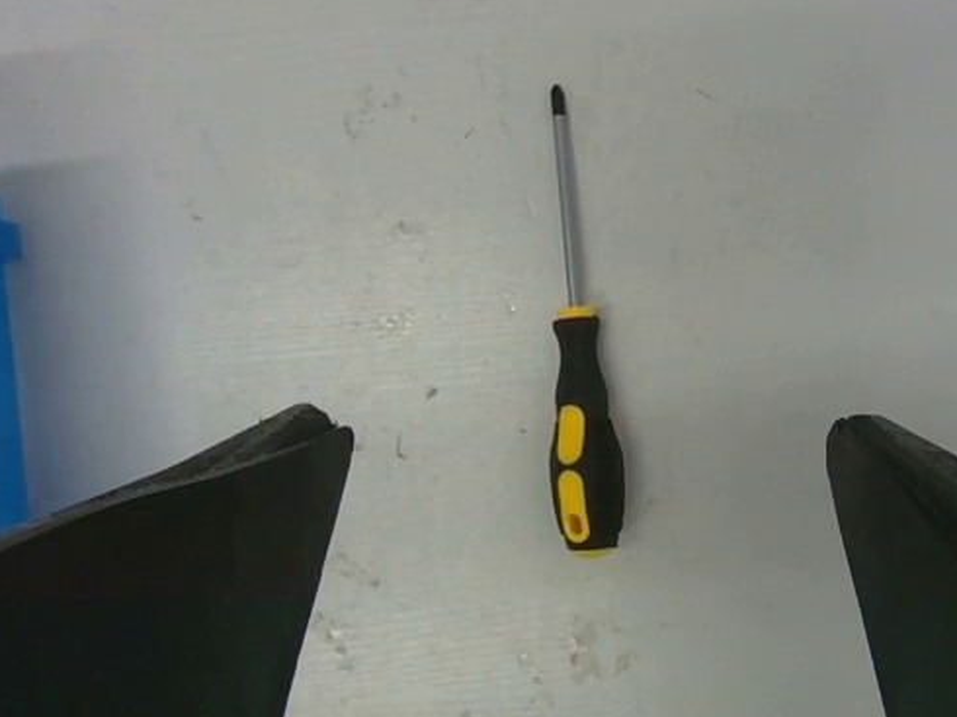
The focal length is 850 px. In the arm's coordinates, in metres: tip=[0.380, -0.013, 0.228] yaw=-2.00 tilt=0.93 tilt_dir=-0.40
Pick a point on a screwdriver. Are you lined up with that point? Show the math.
Screwdriver: pixel (584, 458)
Going straight down, the gripper lands at: (603, 397)
Gap right in the image ≈ -0.007 m
Gap up in the image ≈ -0.024 m
Image right, in the arm's axes = (cos(yaw), sin(yaw)) = (cos(-2.00), sin(-2.00)) = (-0.416, -0.909)
Image up, in the arm's axes = (-sin(yaw), cos(yaw)) = (0.909, -0.416)
Move = gap right × image right + gap up × image up = -0.007 × (-0.416, -0.909) + (-0.024) × (0.909, -0.416) = (-0.019, 0.016) m
New position = tip + move = (0.380, -0.013) + (-0.019, 0.016) = (0.361, 0.003) m
Distance to move = √((-0.019)² + 0.016²) = 0.025 m
Lined up (within 0.02 m)? 0.025 ≥ 0.02, so no
